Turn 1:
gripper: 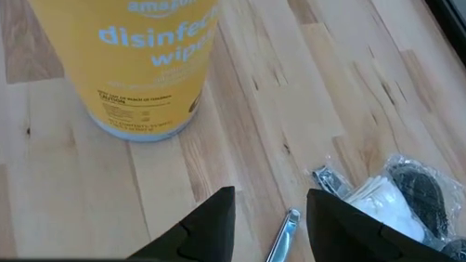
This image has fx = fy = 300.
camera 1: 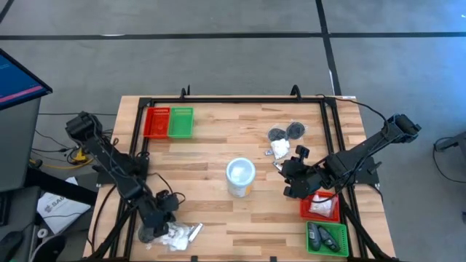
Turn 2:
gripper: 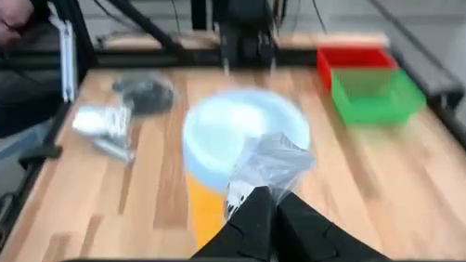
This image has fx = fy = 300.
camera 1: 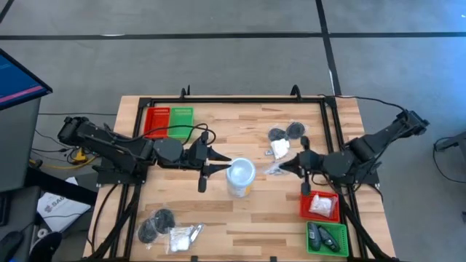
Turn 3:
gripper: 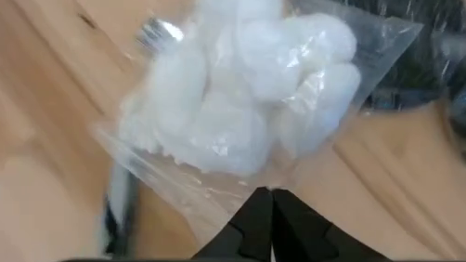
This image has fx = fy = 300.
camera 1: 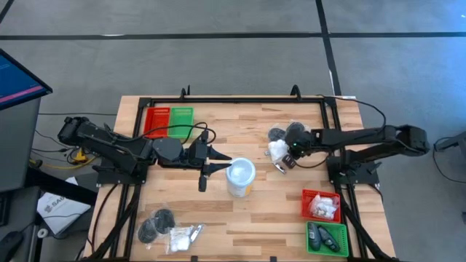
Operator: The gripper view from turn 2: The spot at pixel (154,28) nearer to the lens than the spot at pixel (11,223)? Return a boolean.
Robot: false
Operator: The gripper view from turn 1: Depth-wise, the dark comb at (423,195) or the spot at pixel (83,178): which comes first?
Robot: That would be the spot at pixel (83,178).
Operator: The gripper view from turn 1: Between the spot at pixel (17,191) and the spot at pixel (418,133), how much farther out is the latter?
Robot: About 10.5 centimetres further away.
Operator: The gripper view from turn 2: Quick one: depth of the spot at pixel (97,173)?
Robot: About 47.9 centimetres from the camera.
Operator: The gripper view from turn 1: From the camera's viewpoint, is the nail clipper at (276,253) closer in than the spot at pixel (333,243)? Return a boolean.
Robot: false
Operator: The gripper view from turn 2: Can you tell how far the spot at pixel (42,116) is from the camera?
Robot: It's about 96.0 centimetres away.
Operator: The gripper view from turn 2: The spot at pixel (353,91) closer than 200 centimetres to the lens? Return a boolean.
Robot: true
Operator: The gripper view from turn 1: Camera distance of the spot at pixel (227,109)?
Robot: I'd say 30.8 centimetres.
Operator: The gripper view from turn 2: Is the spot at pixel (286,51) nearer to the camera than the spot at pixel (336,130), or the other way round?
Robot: The spot at pixel (336,130), I think.
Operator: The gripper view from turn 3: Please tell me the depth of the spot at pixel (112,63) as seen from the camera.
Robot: It's 16.0 centimetres away.
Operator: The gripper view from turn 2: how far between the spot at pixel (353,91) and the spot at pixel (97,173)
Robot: Approximately 52.1 centimetres.
